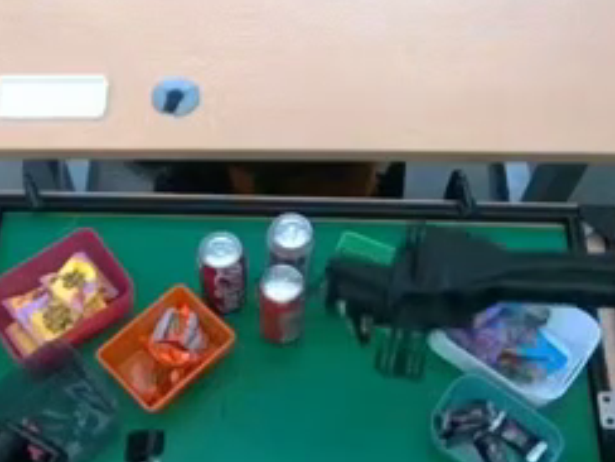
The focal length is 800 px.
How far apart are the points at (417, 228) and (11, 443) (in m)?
0.49
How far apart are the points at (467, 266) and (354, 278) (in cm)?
11.6
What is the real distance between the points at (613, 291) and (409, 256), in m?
0.20
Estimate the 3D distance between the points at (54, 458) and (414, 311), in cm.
36.1
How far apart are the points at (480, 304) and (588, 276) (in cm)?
9.5
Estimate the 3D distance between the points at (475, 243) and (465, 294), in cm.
5.4
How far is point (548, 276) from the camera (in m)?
0.71
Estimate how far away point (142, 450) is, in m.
0.83
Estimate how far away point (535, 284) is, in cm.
70.7
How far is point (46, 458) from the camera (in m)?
0.75
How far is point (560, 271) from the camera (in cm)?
70.5
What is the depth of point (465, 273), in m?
0.73
